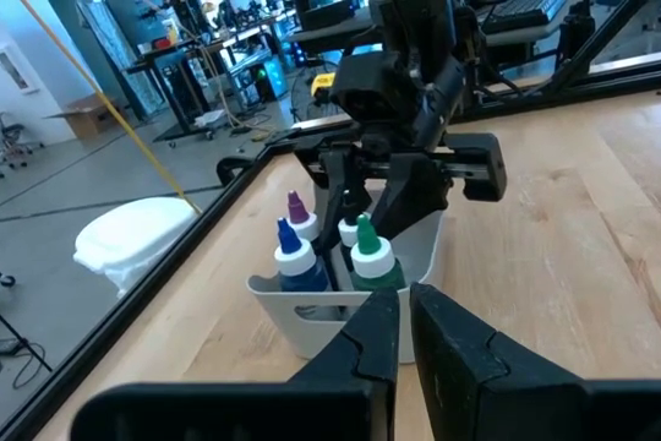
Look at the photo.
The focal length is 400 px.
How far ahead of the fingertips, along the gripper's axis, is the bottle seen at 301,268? approximately 0.158 m
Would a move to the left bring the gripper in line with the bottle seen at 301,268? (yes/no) yes
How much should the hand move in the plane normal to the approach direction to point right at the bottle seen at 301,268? 0.054 m to the left, then 0.070 m down
